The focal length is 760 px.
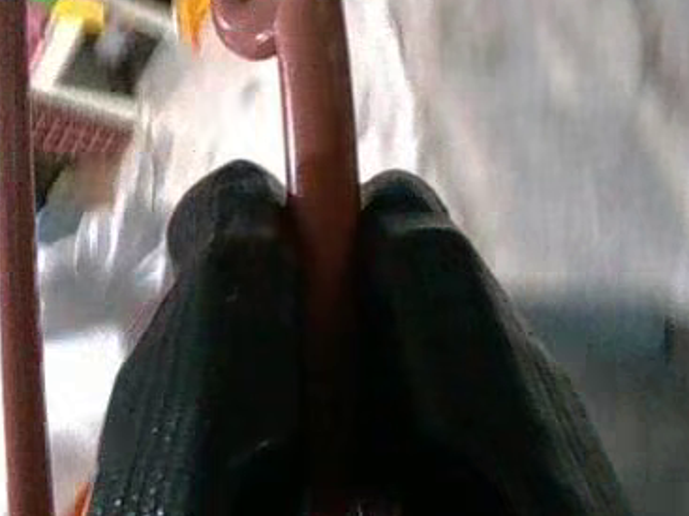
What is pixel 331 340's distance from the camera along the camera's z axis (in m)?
0.075

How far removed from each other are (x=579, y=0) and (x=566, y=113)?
0.165 metres

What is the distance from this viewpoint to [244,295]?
65 mm

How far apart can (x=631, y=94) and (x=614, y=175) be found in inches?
4.06

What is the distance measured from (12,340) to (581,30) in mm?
1059

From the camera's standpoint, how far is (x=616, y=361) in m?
0.974

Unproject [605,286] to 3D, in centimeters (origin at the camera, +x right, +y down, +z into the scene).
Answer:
(31.2, 3.1, 97.9)

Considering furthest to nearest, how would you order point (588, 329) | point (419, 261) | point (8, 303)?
point (588, 329) → point (8, 303) → point (419, 261)

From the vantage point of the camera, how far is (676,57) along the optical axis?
943 millimetres

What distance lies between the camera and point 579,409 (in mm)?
70

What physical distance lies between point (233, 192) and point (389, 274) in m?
0.019

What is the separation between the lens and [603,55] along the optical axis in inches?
40.59

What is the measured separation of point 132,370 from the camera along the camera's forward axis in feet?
0.212

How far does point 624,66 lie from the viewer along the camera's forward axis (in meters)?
1.001

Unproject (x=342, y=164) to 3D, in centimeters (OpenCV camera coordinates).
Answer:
(0.0, -1.0, 7.9)

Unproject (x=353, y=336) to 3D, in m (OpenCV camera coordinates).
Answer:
(0.001, 0.007, 0.076)

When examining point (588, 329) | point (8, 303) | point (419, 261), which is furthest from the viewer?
point (588, 329)

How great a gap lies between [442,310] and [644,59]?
3.324 feet

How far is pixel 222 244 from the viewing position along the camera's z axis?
68mm

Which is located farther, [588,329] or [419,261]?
[588,329]
